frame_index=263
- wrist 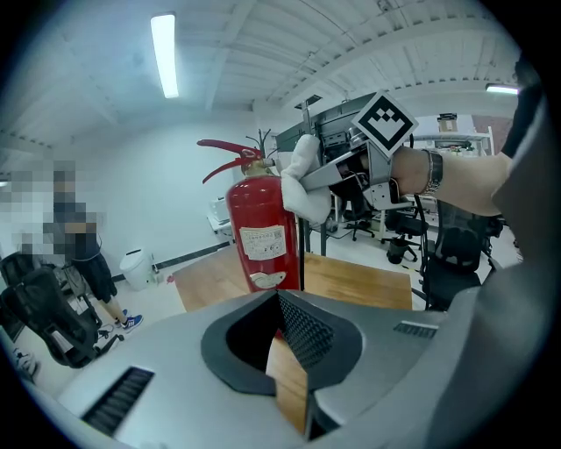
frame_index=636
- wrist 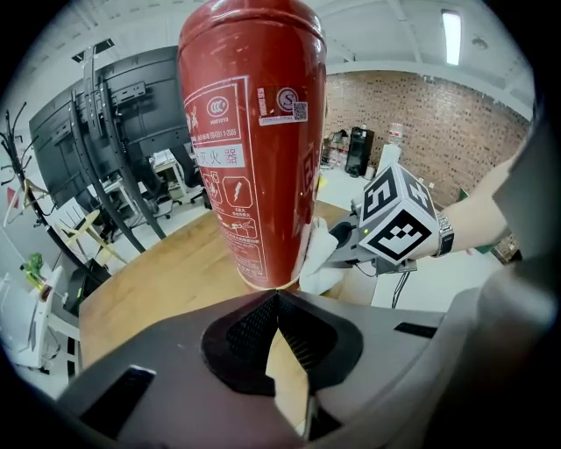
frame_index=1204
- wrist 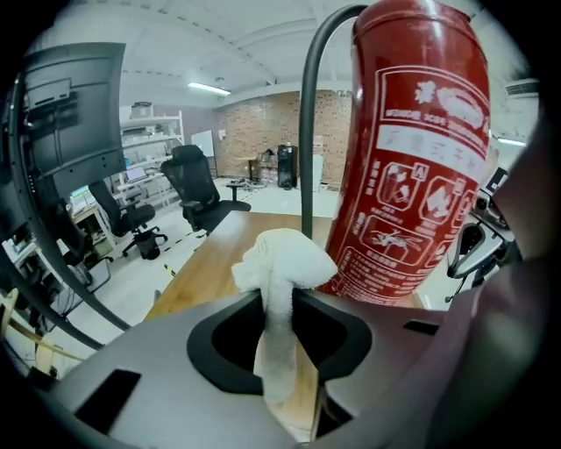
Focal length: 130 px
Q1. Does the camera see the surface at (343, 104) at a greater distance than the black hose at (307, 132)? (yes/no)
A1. yes

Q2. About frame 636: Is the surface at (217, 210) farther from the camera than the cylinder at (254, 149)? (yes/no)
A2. yes

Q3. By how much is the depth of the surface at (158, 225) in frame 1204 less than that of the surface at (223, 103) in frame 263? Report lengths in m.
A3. 0.26 m

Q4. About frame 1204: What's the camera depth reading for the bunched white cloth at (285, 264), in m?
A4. 0.09 m

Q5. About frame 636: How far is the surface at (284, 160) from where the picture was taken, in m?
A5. 0.09 m

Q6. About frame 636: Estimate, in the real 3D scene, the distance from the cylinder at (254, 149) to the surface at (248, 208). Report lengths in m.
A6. 0.05 m

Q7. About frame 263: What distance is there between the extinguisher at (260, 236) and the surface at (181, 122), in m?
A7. 2.81 m

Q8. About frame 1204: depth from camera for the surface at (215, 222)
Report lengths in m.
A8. 1.04 m

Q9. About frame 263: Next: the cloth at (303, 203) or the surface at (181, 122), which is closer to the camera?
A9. the cloth at (303, 203)

